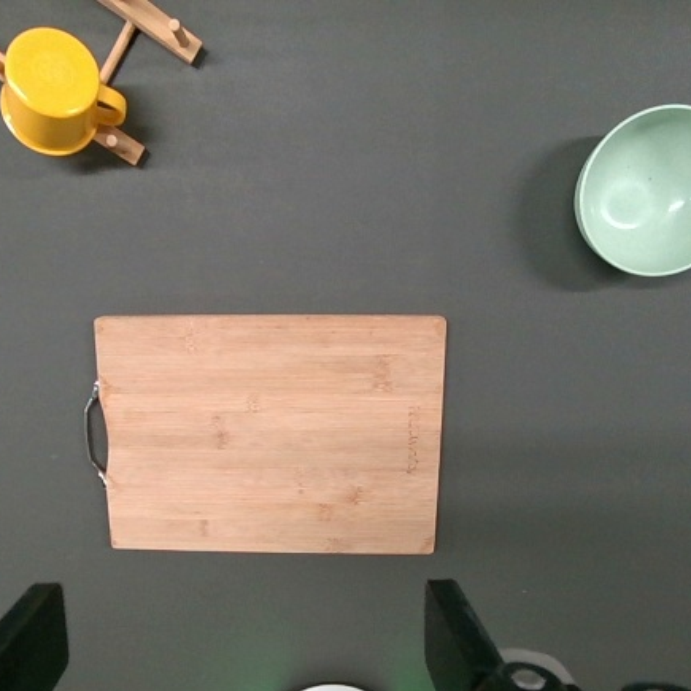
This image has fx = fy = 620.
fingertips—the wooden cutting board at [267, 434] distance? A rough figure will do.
44 cm

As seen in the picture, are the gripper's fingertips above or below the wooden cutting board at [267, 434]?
below

